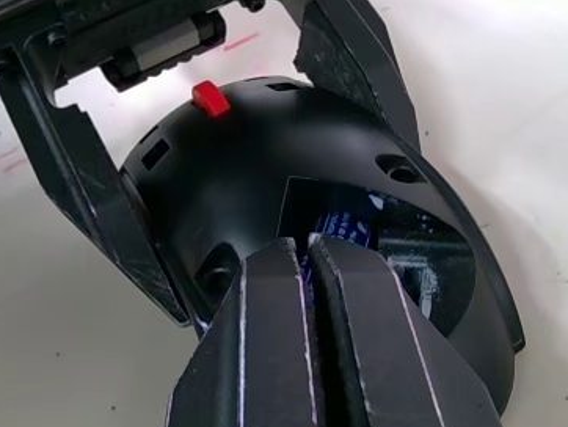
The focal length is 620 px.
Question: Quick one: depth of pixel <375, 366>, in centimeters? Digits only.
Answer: 6.4

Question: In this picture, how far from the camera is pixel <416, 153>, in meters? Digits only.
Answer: 0.132

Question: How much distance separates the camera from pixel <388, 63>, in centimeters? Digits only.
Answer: 14.4

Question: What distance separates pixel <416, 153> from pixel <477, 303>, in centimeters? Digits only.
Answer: 3.6

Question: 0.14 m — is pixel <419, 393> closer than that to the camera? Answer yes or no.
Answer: yes

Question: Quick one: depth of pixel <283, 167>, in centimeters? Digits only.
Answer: 12.6

